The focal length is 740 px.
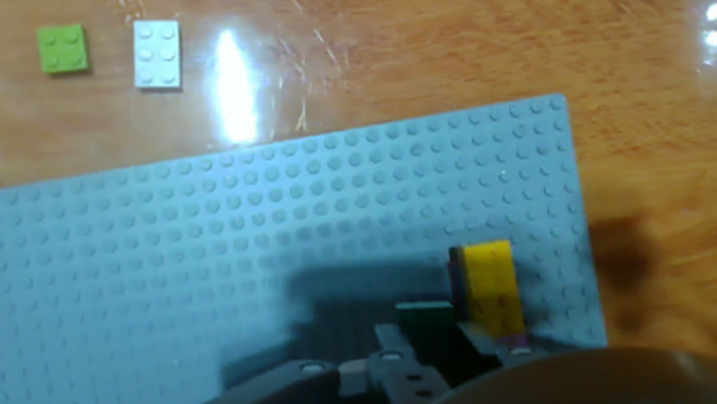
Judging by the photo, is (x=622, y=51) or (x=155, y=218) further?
(x=622, y=51)

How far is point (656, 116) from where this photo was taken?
298 mm

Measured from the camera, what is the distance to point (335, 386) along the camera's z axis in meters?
0.13

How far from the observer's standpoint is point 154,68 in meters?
0.26

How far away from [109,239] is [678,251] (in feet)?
0.71

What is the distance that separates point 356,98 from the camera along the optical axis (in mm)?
283

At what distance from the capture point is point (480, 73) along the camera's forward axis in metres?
0.29

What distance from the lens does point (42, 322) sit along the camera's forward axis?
0.27 meters

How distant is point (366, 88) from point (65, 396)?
0.16 meters

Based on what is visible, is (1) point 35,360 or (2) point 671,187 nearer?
(1) point 35,360

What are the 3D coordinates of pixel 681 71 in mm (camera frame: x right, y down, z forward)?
(125, -51, 299)

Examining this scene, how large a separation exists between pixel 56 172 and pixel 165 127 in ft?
0.14

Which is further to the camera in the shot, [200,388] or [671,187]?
[671,187]

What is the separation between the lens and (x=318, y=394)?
0.13m

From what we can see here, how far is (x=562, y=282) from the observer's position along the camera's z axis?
29.4cm

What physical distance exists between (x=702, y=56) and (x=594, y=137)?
5.3 cm

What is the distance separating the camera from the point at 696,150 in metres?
0.30

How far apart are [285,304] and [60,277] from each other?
84mm

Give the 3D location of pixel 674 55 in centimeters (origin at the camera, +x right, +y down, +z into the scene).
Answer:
(12.2, -5.7, 29.8)

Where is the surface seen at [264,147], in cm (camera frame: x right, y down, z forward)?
(-3.5, -2.0, 27.8)

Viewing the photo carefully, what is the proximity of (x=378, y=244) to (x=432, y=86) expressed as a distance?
6.4cm
